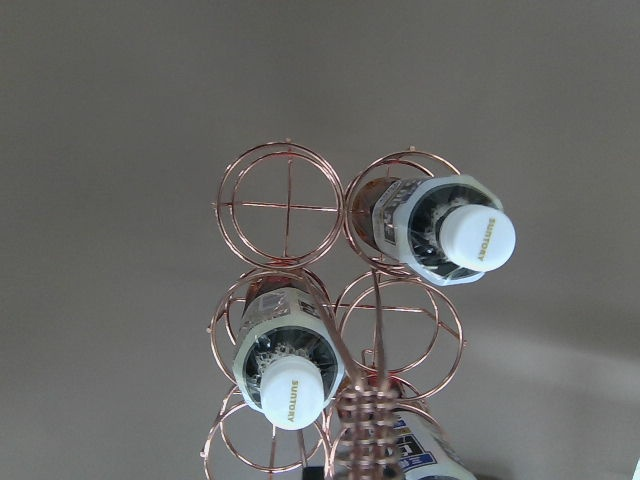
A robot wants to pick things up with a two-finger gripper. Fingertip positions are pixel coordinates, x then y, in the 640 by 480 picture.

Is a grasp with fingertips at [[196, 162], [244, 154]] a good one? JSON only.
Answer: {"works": false, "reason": "slips"}

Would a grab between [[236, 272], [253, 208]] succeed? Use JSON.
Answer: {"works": true}

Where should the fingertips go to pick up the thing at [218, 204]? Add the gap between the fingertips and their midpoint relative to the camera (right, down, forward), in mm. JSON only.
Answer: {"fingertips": [[205, 212], [253, 204]], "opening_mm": 54, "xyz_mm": [-102, -38, 522]}

